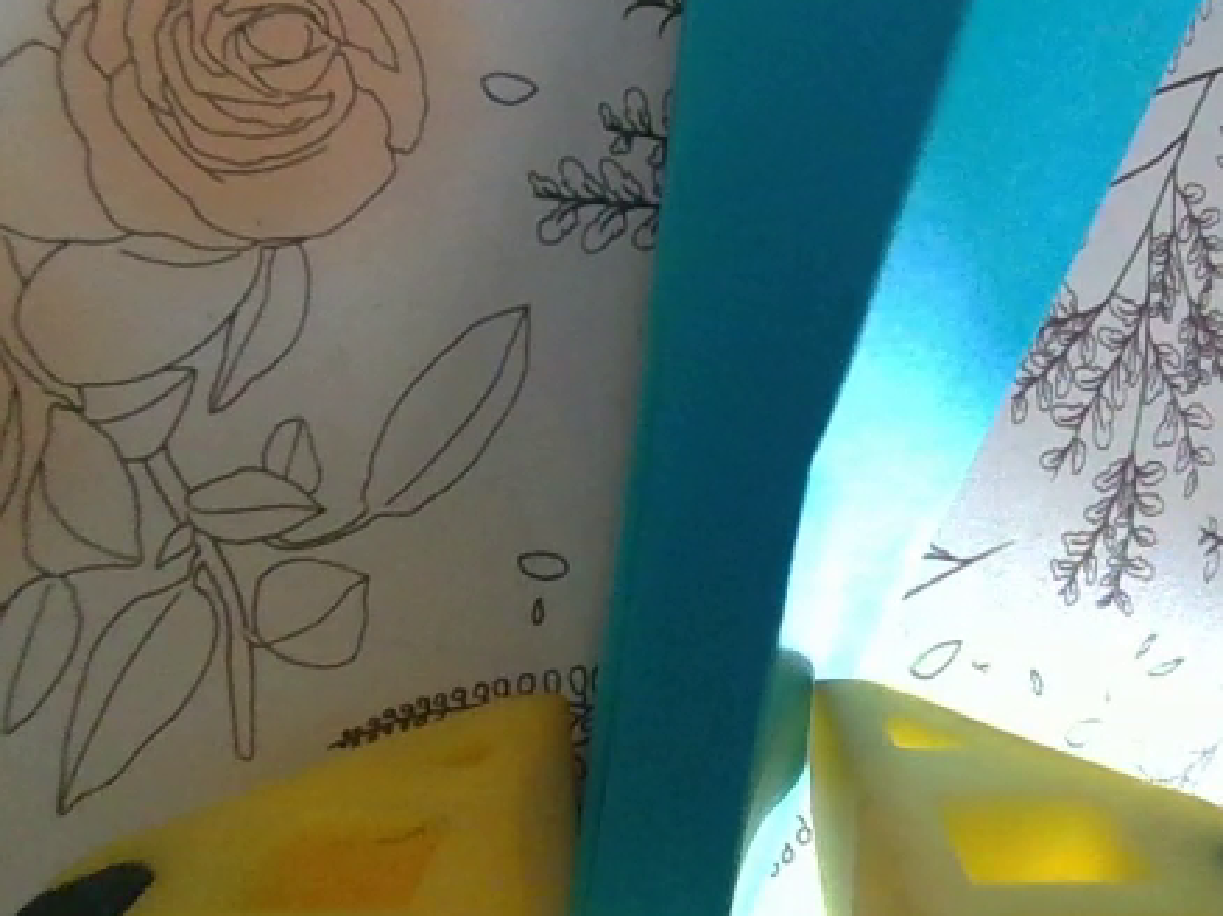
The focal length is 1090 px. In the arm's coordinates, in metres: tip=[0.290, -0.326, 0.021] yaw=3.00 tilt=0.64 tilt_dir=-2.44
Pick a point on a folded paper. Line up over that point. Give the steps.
Folded paper: at (883, 87)
Spot straight below the gripper: (689, 737)
Gap right in the image ~ 0.015 m
Gap up in the image ~ 0.056 m
Image right, in the arm's axes = (cos(yaw), sin(yaw)) = (cos(3.00), sin(3.00)) = (-0.990, 0.141)
Image up, in the arm's axes = (-sin(yaw), cos(yaw)) = (-0.141, -0.990)
Move = gap right * image right + gap up * image up = 0.015 * (-0.990, 0.141) + 0.056 * (-0.141, -0.990) = (-0.023, -0.053) m
New position = tip + move = (0.290, -0.326) + (-0.023, -0.053) = (0.267, -0.379) m
Distance to move = sqrt((-0.023)**2 + (-0.053)**2) = 0.058 m
Lined up before the move (within 0.02 m)? 0.058 >= 0.02, so no
